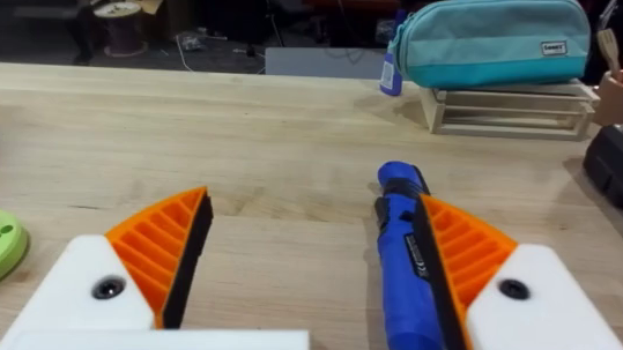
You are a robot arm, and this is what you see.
Question: Which one is more in the foreground, the spot at pixel column 133, row 41 or the spot at pixel column 568, row 252?
Answer: the spot at pixel column 568, row 252

Question: Which one is more in the foreground, the spot at pixel column 363, row 135 or the spot at pixel column 27, row 236?
Answer: the spot at pixel column 27, row 236

Question: Depth reading at the spot at pixel column 430, row 147? (Unit: mm)
Answer: 512 millimeters

Question: Estimate, in the real 3D scene, the distance from the spot at pixel column 363, row 135 to the spot at pixel column 430, row 147. (Unit: mm)
Answer: 82 millimeters

Question: Is the spot at pixel column 458, row 29 out past 940 millimeters from the camera? Reply YES or NO.
Answer: NO

